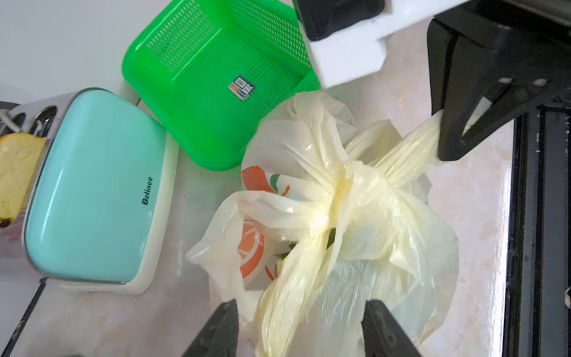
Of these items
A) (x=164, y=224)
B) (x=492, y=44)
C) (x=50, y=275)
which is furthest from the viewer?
(x=164, y=224)

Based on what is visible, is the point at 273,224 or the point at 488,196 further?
the point at 488,196

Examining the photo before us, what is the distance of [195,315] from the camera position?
42.8cm

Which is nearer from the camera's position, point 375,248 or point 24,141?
point 375,248

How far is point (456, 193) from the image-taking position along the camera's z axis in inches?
14.29

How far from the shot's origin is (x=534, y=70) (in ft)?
0.405

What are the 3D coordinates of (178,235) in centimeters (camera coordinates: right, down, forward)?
(-17.7, 8.7, 48.0)

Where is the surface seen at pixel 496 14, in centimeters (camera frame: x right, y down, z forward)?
(9.0, -6.6, 11.2)

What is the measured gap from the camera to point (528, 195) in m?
0.333

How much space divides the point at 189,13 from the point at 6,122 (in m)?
0.353

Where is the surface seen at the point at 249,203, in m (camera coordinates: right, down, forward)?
(-0.020, 0.013, 0.159)

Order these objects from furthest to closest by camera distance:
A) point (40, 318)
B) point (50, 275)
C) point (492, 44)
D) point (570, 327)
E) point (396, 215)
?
point (40, 318) > point (50, 275) > point (570, 327) > point (396, 215) > point (492, 44)

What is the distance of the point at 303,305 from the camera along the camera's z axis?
0.139m

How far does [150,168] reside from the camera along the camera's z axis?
0.464m

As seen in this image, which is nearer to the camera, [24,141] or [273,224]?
[273,224]

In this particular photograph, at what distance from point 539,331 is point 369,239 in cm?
30.1

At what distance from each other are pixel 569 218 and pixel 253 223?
382 mm

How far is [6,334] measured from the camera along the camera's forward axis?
0.545 metres

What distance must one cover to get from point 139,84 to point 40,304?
16.01 inches

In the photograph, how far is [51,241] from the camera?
1.100ft

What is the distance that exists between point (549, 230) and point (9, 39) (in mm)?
818

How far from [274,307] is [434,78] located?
0.472 feet

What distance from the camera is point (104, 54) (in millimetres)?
591
